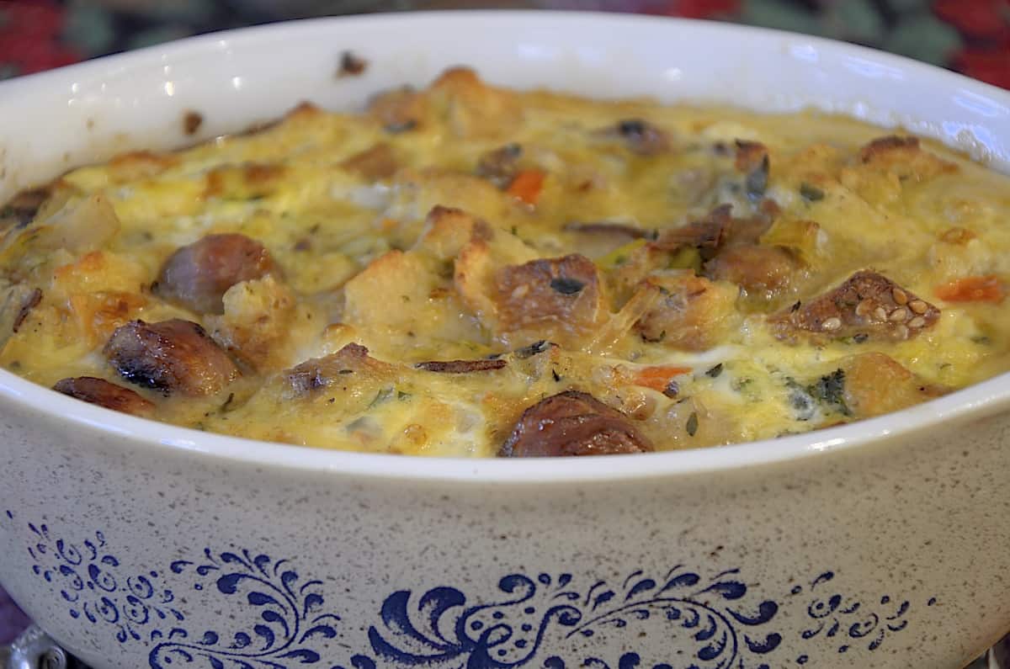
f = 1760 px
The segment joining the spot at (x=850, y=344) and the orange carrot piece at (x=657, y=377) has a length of 4.5 centimeters.
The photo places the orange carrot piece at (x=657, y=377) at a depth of 37.9 centimeters.
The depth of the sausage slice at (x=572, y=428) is 34.5 centimeters.
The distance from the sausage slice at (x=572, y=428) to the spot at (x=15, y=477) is 10.9 centimeters.
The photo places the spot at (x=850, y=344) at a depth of 38.9 centimeters.
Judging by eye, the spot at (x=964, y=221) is 43.6 centimeters from the camera.
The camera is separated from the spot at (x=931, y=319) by 39.2 centimeters.
